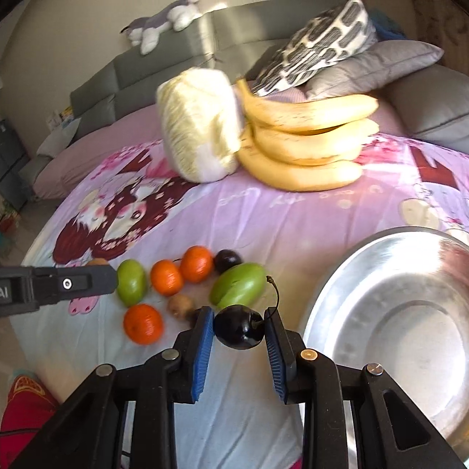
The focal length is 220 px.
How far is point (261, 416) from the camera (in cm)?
13.5
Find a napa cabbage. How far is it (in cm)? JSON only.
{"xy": [200, 126], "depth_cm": 22.3}
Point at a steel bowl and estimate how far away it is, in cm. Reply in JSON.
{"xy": [409, 260], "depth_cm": 16.4}
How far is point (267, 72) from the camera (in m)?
0.447
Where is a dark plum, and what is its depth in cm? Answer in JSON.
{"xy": [238, 327], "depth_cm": 10.8}
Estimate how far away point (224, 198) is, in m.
0.286
